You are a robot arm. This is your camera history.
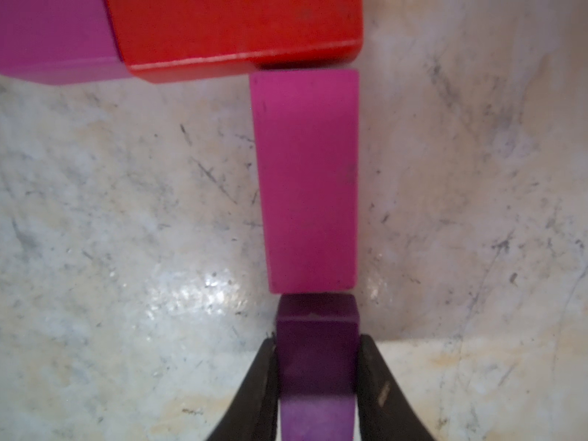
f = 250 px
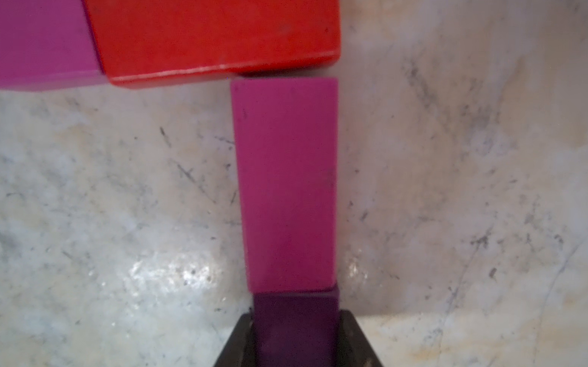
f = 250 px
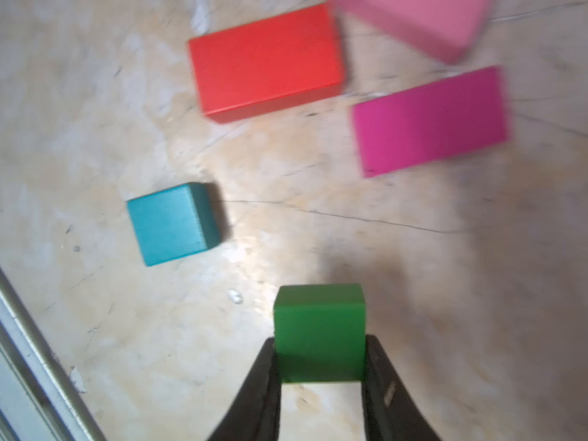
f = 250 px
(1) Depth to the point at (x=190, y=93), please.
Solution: 12.3 cm.
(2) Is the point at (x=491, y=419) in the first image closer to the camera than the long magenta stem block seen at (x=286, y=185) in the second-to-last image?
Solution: No.
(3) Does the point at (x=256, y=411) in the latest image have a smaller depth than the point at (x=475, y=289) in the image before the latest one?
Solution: Yes.
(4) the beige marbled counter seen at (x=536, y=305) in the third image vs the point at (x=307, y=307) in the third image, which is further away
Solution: The beige marbled counter seen at (x=536, y=305) in the third image.
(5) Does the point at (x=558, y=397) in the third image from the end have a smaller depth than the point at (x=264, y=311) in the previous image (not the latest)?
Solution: No.
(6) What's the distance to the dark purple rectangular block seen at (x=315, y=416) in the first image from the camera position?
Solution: 9.5 cm.
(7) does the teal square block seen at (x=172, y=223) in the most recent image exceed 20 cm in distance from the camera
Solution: No.
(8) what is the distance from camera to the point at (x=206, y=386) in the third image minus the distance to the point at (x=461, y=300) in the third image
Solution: 2.3 cm.
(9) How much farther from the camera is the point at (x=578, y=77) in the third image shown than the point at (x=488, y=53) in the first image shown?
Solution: 2.3 cm.
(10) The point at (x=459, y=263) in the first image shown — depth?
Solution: 9.4 cm.
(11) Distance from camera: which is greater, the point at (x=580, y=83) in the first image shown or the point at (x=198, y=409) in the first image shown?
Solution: The point at (x=198, y=409) in the first image shown.
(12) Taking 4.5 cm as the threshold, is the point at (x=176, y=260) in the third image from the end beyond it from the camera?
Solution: Yes.
